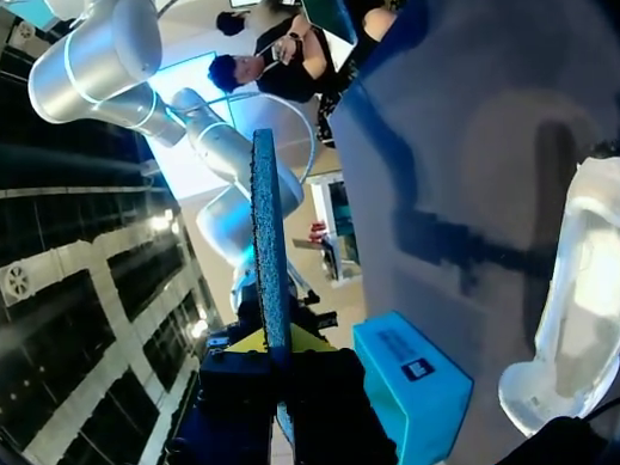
Please report the distance between the lens and pixel <145, 242>. In inches, please. Round it.

197 in or so.

Is pixel <81, 239> more distant from the camera than 200 in? Answer yes or no.

no

Compute the depth of pixel <387, 71> in camera coordinates. In inches, please. Round it.

It's 16 in away.

Depth of pixel <81, 123> from the viewer in inches? Round it.

Approximately 126 in.

